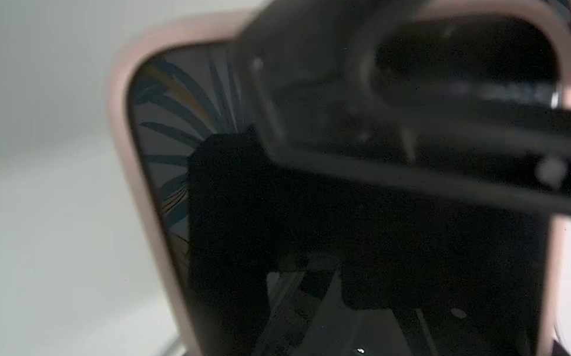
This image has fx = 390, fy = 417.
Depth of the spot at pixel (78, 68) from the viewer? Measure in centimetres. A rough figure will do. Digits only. 19
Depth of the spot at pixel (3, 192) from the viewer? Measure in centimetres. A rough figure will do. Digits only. 19
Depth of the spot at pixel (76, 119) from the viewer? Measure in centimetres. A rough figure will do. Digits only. 20
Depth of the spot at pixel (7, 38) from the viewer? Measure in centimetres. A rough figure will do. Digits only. 19
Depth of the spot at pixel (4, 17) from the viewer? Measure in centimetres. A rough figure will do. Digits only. 19
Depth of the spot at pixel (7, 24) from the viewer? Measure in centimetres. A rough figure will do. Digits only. 19
